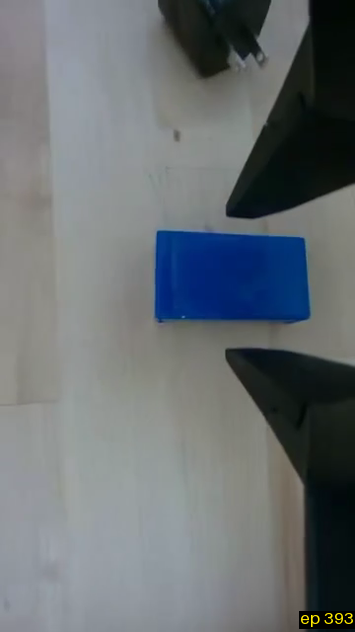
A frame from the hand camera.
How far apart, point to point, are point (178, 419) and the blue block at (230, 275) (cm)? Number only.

6.1

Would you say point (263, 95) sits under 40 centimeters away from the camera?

Yes

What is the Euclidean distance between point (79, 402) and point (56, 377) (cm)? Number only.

1.3

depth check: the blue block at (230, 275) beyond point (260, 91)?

No

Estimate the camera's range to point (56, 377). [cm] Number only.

12.4

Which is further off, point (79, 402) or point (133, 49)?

point (133, 49)

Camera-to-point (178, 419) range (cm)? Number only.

12.9

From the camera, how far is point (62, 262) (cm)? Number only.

13.1

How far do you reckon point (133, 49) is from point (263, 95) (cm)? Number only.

6.6

